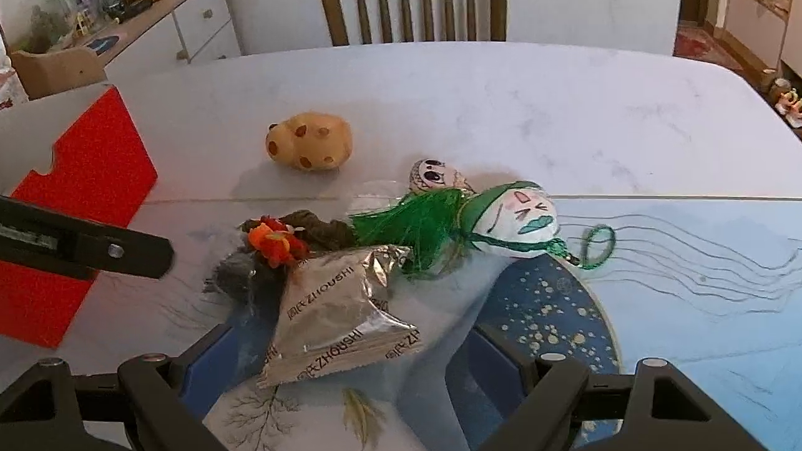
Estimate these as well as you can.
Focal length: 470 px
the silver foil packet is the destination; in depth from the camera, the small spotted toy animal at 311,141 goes closer
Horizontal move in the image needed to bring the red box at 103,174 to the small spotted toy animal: right.
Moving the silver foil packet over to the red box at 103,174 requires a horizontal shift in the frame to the left.
